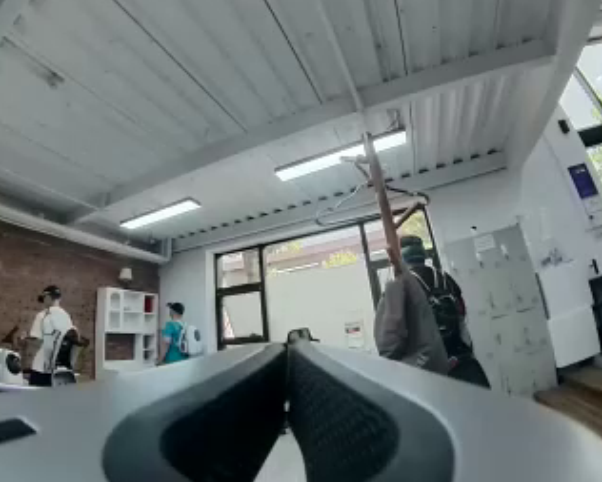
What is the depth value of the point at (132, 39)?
It's about 141 centimeters away.
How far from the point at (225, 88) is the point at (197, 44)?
Around 44 centimeters.
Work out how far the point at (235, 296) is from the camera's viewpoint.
463 centimeters from the camera.
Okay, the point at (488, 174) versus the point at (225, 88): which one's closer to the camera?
The point at (225, 88) is the nearer one.
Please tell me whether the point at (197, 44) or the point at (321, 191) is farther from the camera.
Farther: the point at (321, 191)
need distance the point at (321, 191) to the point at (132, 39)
I'd say 294 centimeters.
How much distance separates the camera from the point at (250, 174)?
Roughly 328 centimeters.
